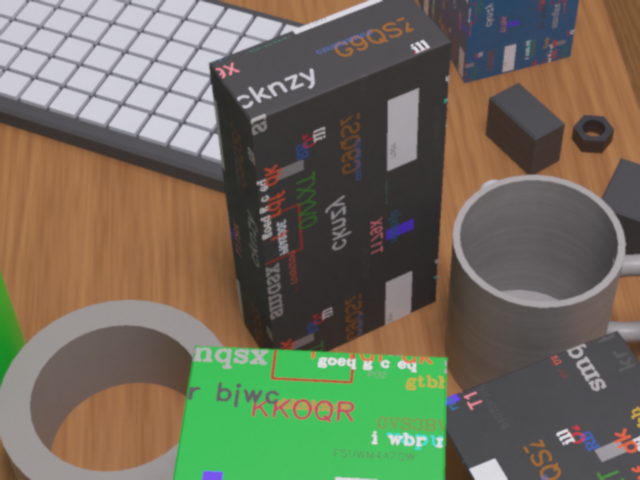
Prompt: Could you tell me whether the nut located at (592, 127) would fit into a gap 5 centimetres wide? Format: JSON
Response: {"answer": true}

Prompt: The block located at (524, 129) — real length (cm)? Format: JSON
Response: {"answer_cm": 5.1}

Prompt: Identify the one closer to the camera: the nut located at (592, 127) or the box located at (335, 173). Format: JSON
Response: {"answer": "box"}

